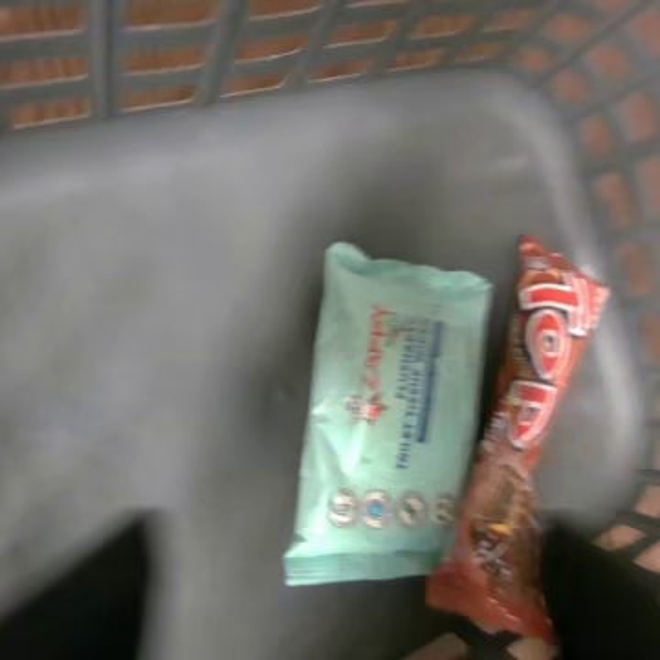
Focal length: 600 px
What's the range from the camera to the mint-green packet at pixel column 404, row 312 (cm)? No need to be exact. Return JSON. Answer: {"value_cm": 24}
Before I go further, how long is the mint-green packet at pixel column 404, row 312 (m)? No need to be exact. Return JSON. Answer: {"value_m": 0.13}
